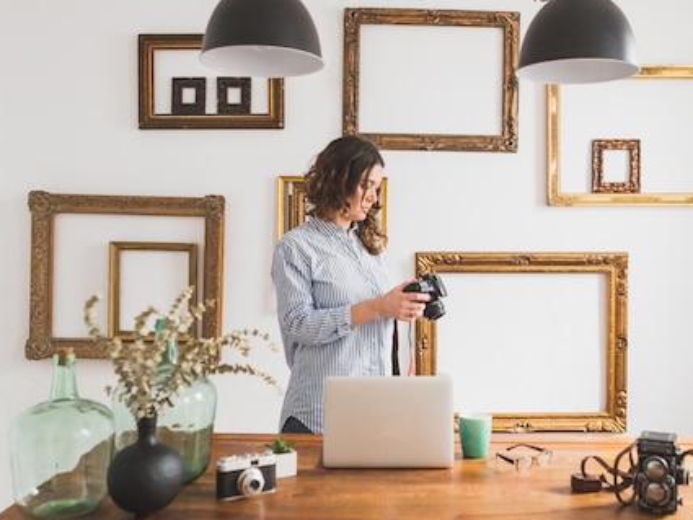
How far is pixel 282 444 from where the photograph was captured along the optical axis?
72.0 inches

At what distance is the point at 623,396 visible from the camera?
3195 mm

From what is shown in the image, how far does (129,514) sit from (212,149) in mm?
1950

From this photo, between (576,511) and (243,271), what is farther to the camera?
(243,271)

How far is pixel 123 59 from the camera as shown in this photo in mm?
3274

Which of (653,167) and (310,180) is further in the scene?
(653,167)

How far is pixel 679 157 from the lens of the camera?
10.5ft

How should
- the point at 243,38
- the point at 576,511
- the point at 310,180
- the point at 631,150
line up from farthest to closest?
the point at 631,150 → the point at 310,180 → the point at 243,38 → the point at 576,511

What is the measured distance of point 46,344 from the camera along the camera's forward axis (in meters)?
3.28

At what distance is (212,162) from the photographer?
10.7 ft

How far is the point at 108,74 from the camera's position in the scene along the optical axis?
327 centimetres

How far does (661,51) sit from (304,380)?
2033 mm

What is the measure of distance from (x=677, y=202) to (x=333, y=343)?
1670mm

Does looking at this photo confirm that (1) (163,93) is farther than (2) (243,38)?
Yes

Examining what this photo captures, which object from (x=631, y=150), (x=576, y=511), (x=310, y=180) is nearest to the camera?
(x=576, y=511)

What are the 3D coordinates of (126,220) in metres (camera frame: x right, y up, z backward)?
(-0.89, 0.16, -3.27)

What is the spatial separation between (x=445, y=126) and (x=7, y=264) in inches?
73.3

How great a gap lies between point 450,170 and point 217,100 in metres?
0.99

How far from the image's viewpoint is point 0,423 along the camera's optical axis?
10.8ft

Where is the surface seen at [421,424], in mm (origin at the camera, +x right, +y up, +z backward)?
(171, -375, -1804)

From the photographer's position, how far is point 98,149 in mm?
3275

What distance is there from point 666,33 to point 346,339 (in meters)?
1.93

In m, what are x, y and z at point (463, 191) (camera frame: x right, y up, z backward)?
(0.48, 0.28, -3.23)
